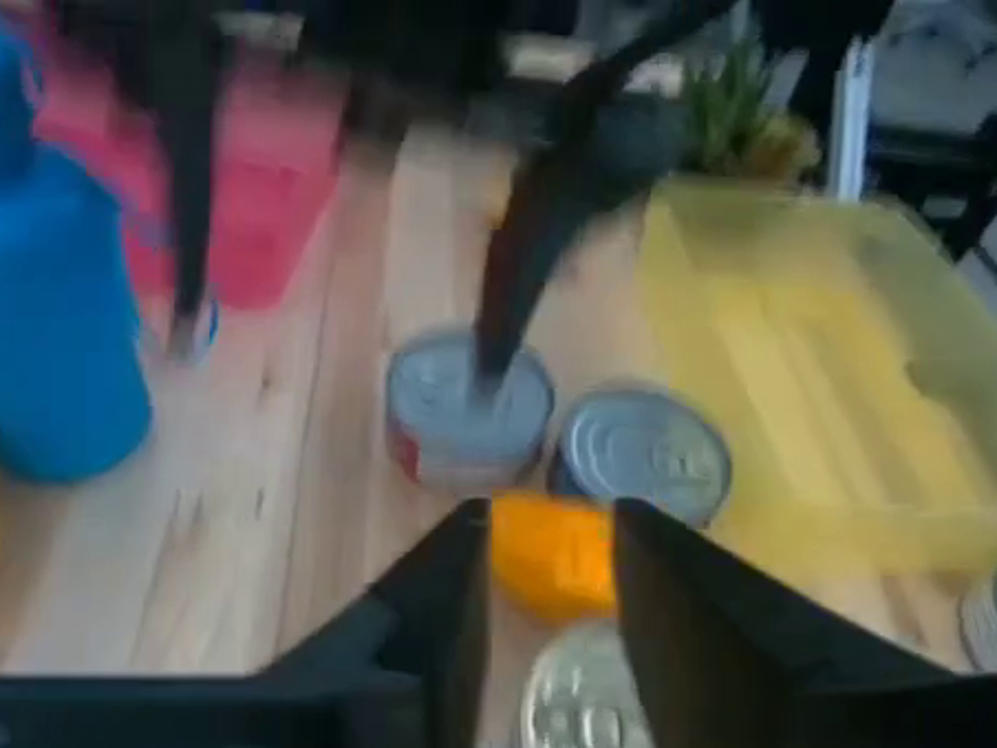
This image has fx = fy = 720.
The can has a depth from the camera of 0.349 m.
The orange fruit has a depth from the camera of 0.288 m.
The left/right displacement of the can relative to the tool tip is 0.022 m left.
